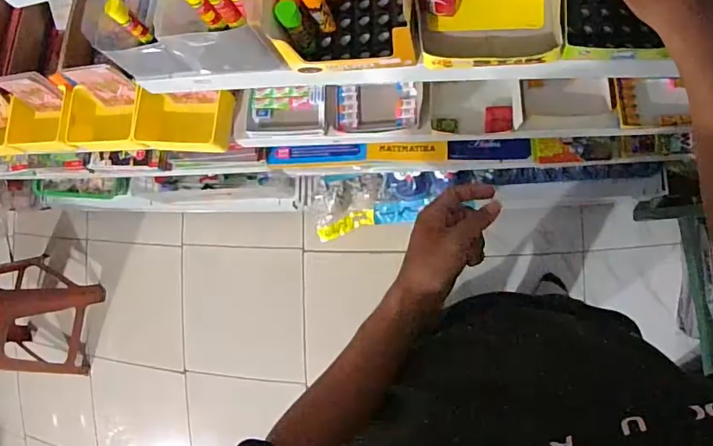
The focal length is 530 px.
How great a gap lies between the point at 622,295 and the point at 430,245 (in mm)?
1126

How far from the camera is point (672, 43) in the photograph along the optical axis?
0.34 meters

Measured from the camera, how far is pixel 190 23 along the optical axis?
53.5cm

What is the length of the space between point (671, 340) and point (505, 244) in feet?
1.85

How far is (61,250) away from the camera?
171.7cm

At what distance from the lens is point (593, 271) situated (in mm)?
1400

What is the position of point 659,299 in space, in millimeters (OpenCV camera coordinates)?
(855, 252, 1347)

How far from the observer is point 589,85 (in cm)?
76.1

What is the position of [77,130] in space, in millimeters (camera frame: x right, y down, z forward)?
(-511, -143, 860)

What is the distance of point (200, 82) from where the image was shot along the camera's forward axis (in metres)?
0.57

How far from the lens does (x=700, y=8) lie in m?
0.32

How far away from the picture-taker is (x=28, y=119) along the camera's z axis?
93.1 cm

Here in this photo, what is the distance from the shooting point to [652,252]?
4.489ft

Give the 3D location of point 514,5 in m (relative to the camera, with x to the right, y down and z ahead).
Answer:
(0.159, -0.220, 0.493)
